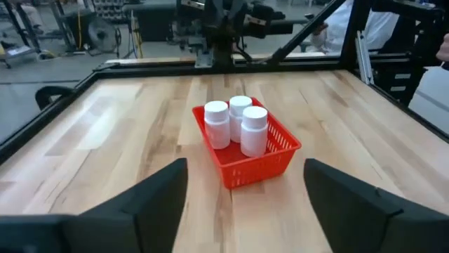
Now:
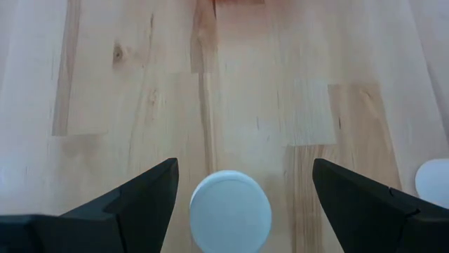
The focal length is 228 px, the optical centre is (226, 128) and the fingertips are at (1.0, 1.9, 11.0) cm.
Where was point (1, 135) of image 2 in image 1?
out of view
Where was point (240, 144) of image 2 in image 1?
out of view
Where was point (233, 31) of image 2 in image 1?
[245, 211]
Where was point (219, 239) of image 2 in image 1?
out of view
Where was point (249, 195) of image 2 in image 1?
out of view
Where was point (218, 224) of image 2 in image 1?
out of view
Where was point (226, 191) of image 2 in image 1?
out of view
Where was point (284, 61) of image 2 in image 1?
[284, 234]
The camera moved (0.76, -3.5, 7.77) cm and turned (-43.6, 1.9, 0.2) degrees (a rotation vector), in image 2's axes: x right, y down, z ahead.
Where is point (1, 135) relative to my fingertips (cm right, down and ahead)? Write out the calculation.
Match in image 1: out of view, so can't triangulate
Depth ≈ 19.1 cm
Right of the camera ≈ -19.1 cm
Down from the camera ≈ 0.6 cm
Offset = (right, down, depth) - fingertips = (-19.1, 0.6, 19.1) - (1.0, 1.9, 11.0) = (-20.1, -1.3, 8.1) cm
If I closed now, would that point be between the fingertips? no
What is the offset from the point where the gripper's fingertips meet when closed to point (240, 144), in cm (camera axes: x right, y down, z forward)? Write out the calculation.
Match in image 1: out of view, so can't triangulate
Depth ≈ 19.3 cm
Right of the camera = (x - centre x) × depth / focal length = (240 - 226) × 19.3 / 228 = 1.2 cm
Down from the camera = (y - centre y) × depth / focal length = (144 - 128) × 19.3 / 228 = 1.4 cm
Offset = (right, down, depth) - fingertips = (1.2, 1.4, 19.3) - (1.0, 1.9, 11.0) = (0.2, -0.5, 8.3) cm
If I closed now, would that point be between the fingertips? no
